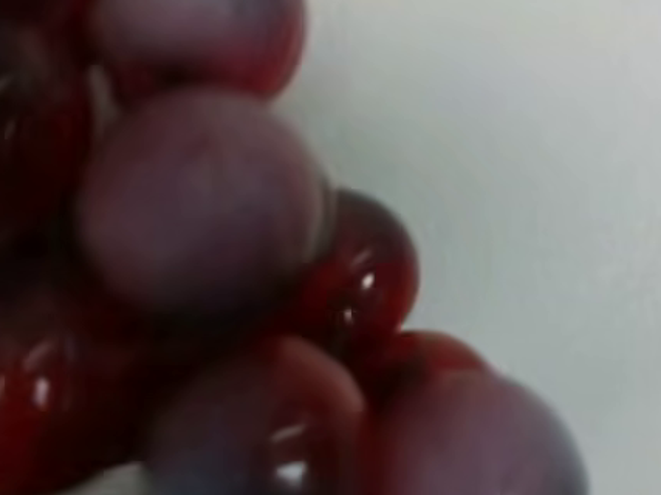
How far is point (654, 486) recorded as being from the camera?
0.379 ft

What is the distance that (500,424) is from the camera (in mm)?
78

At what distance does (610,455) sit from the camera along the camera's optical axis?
11.5 cm

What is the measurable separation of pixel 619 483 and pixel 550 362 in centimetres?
1.8

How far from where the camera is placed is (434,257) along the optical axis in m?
0.110

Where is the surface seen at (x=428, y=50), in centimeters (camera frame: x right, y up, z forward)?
(1.1, 2.2, 10.6)

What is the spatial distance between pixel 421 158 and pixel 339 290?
0.021 m

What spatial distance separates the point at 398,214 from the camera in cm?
10.9

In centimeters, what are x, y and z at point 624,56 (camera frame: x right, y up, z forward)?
(3.2, 2.1, 10.6)

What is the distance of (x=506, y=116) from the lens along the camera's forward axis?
107 millimetres

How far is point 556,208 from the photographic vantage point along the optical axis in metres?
0.109

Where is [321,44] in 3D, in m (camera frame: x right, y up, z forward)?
(-0.001, 0.022, 0.106)

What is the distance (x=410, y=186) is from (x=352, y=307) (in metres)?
0.019

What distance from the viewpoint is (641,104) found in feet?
0.350

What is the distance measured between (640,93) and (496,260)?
0.024 meters

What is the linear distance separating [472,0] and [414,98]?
0.012m

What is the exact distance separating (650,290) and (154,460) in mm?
63

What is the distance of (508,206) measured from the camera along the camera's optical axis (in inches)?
4.29
